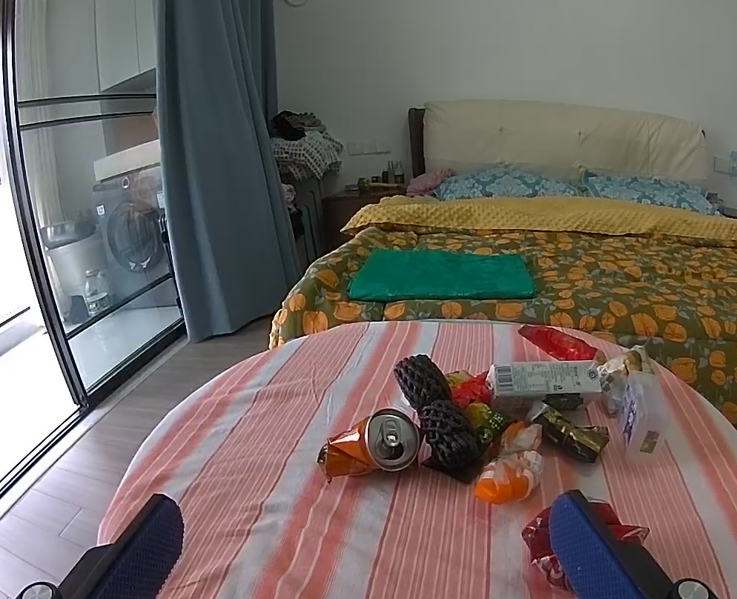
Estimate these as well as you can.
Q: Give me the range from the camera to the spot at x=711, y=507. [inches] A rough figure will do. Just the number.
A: 11
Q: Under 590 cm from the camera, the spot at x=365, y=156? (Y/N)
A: Y
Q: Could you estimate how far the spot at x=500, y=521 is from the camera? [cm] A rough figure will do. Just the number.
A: 32
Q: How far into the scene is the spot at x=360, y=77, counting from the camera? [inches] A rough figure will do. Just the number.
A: 100
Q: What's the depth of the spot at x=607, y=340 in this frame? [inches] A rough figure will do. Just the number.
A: 26
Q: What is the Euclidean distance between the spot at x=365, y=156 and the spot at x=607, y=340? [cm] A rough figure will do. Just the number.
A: 229
